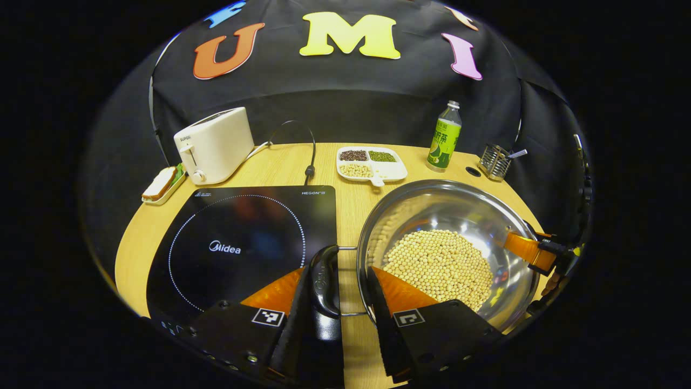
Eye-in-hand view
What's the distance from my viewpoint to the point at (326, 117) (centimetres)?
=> Close to 54.2 centimetres.
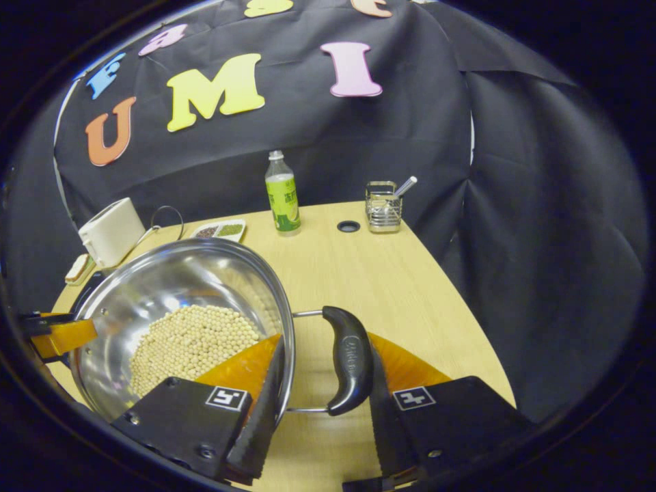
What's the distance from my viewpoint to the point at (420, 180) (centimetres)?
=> Close to 75.2 centimetres.
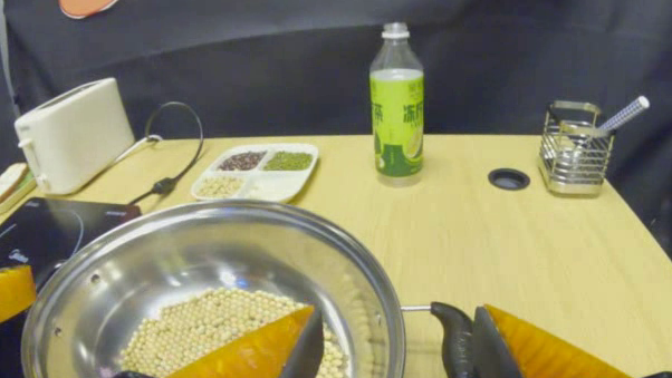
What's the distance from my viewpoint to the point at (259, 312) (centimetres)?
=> Close to 25.9 centimetres.
